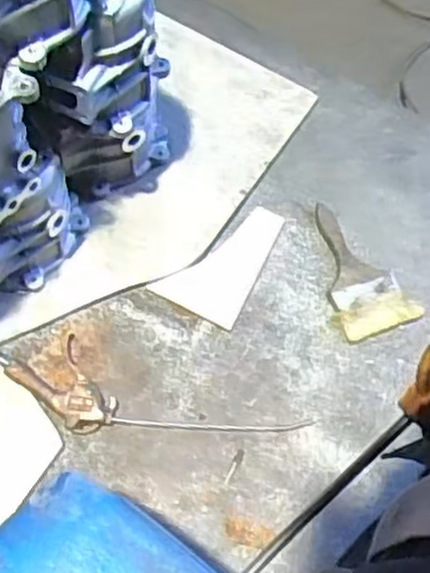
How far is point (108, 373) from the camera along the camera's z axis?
2.887ft

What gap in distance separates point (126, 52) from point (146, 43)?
0.027 meters

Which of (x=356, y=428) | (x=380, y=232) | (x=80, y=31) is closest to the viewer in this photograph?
(x=80, y=31)

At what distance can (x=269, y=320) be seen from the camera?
37.12 inches

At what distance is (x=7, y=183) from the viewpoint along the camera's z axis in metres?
0.747

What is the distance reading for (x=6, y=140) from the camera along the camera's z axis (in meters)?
0.715

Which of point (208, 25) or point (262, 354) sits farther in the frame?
point (208, 25)

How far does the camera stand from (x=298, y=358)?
36.30 inches

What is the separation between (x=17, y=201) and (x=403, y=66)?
3.815ft

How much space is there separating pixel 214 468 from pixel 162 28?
0.670 m

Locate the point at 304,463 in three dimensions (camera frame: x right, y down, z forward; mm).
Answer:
(106, 209, 860)

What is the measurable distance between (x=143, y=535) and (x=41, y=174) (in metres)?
0.408

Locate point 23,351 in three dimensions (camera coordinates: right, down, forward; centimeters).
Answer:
(-23.4, 8.0, 88.2)

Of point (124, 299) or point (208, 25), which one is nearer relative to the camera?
point (124, 299)

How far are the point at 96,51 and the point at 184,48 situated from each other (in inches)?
15.54

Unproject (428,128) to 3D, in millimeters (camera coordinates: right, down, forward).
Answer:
(326, -242, 1121)

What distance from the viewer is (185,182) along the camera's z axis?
1.007 m

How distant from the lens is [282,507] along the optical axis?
83.8 centimetres

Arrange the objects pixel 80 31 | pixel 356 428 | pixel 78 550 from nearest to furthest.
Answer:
pixel 78 550
pixel 80 31
pixel 356 428

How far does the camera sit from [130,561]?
57.7 centimetres

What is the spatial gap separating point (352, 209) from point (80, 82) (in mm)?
446

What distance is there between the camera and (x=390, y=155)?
3.524 feet

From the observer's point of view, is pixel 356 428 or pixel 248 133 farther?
pixel 248 133
